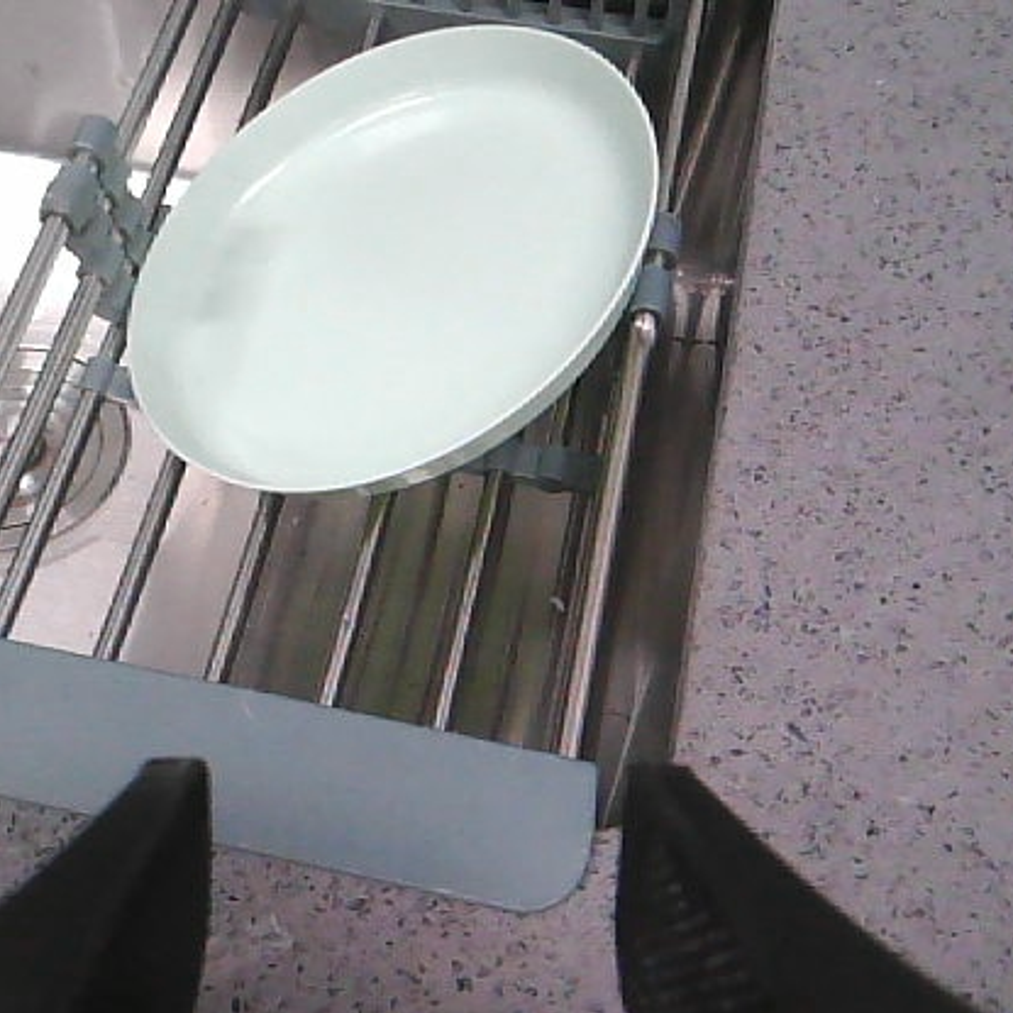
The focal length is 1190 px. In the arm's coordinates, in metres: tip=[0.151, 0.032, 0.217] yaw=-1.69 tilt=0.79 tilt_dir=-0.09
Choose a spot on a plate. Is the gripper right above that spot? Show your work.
Plate: at (394, 247)
Going straight down, the gripper lands at: (427, 970)
Gap right in the image ≈ -0.015 m
Gap up in the image ≈ 0.244 m
Image right, in the arm's axes = (cos(yaw), sin(yaw)) = (cos(-1.69), sin(-1.69)) = (-0.119, -0.993)
Image up, in the arm's axes = (-sin(yaw), cos(yaw)) = (0.993, -0.119)
Move = gap right · image right + gap up · image up = -0.015 · (-0.119, -0.993) + 0.244 · (0.993, -0.119) = (0.244, -0.014) m
Target = tip + move = (0.151, 0.032) + (0.244, -0.014) = (0.395, 0.018) m
Length of the move = √(0.244² + (-0.014)²) = 0.244 m
Lined up (within 0.02 m)? 0.244 ≥ 0.02, so no
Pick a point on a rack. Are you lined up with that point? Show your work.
Rack: at (279, 777)
Going straight down, the gripper lands at: (427, 970)
Gap right in the image ≈ -0.034 m
Gap up in the image ≈ 0.041 m
Image right, in the arm's axes = (cos(yaw), sin(yaw)) = (cos(-1.69), sin(-1.69)) = (-0.119, -0.993)
Image up, in the arm's axes = (-sin(yaw), cos(yaw)) = (0.993, -0.119)
Move = gap right · image right + gap up · image up = -0.034 · (-0.119, -0.993) + 0.041 · (0.993, -0.119) = (0.045, 0.029) m
Target = tip + move = (0.151, 0.032) + (0.045, 0.029) = (0.196, 0.061) m
Length of the move = √(0.045² + 0.029²) = 0.054 m
Lined up (within 0.02 m)? 0.054 ≥ 0.02, so no
